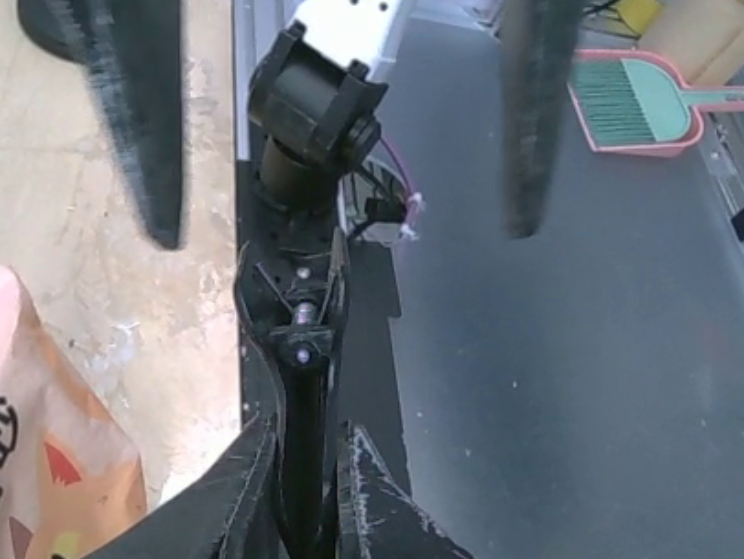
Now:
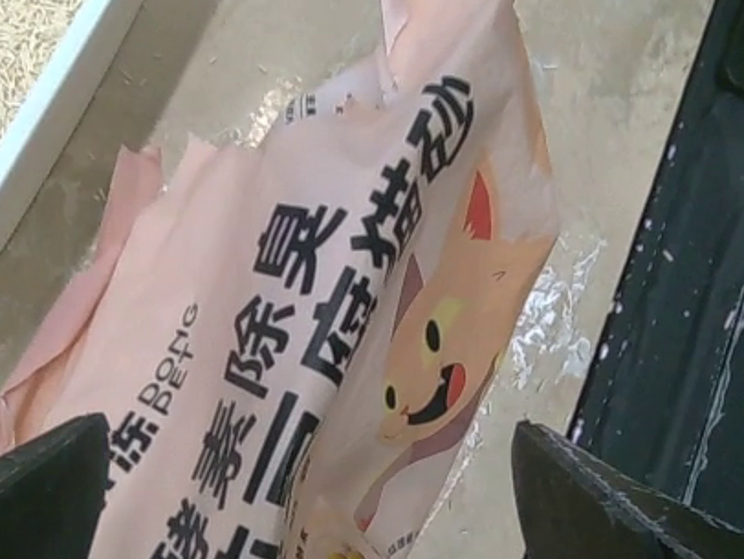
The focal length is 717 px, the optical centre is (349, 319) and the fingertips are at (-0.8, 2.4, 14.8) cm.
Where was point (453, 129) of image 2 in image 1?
[2, 429]
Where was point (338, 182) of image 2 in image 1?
out of view
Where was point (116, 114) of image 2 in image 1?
out of view
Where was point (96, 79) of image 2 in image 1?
out of view
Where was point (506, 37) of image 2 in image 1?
[29, 353]
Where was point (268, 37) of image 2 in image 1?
out of view
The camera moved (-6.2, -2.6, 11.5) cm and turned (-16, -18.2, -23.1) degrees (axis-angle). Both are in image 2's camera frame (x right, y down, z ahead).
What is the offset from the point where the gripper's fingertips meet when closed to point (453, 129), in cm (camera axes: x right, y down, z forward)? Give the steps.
In image 1: (2, 429)
Lens distortion: small
Without the rotation = (2, 429) rotated by (16, 18.2, 23.1) degrees = (270, 139)
Shift in x = 270 - 453 = -183 px
Pixels from centre = 270 - 349 = -79 px
Depth = (focal length * move right - pixels from centre * move ahead) / shift = (717 * (-6.2) - (-79) * 11.5) / (-183) = (-4445.4 - (-908.5)) / (-183) = -3536.9 / (-183) = 19.3 cm
Right of the camera = (x - centre x) * depth / focal length = (453 - 349) * 19.3 / 717 = 2.8 cm
Down from the camera = (y - centre y) * depth / focal length = (129 - 319) * 19.3 / 717 = -5.1 cm
From the fingertips = (right, down, depth) - fingertips = (2.8, -5.1, 19.3) - (-0.8, 2.4, 14.8) = (3.6, -7.5, 4.5) cm
Between the fingers? no
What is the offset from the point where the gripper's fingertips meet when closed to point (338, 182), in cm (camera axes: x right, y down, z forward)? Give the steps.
In image 1: out of view, so can't triangulate
Depth by eye: about 17.3 cm
Right of the camera = (x - centre x) * depth / focal length = (338 - 349) * 17.3 / 717 = -0.3 cm
Down from the camera = (y - centre y) * depth / focal length = (182 - 319) * 17.3 / 717 = -3.3 cm
From the fingertips = (right, down, depth) - fingertips = (-0.3, -3.3, 17.3) - (-0.8, 2.4, 14.8) = (0.5, -5.7, 2.5) cm
Between the fingers? no
